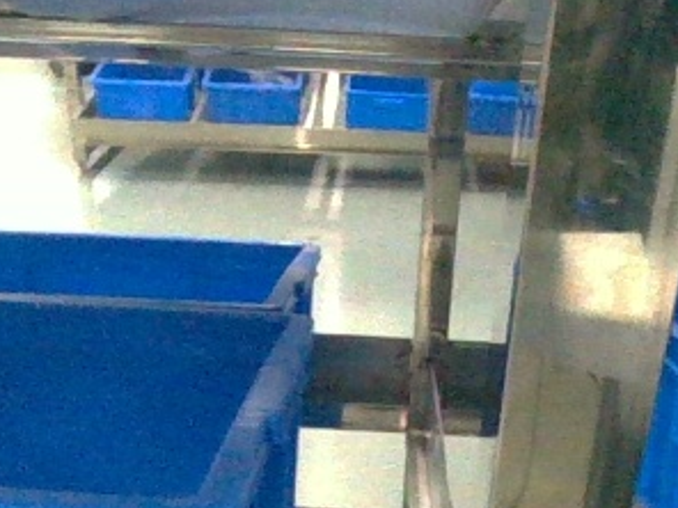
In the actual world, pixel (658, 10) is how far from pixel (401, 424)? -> about 86.3 cm
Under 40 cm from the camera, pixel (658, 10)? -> yes
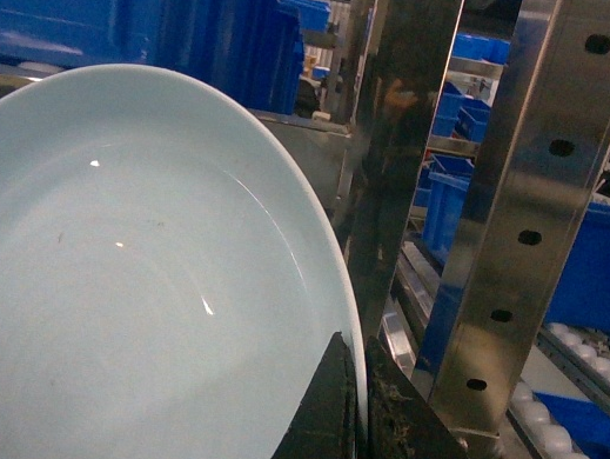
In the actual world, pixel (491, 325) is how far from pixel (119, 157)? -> about 23.4 cm
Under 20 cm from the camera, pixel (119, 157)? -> yes
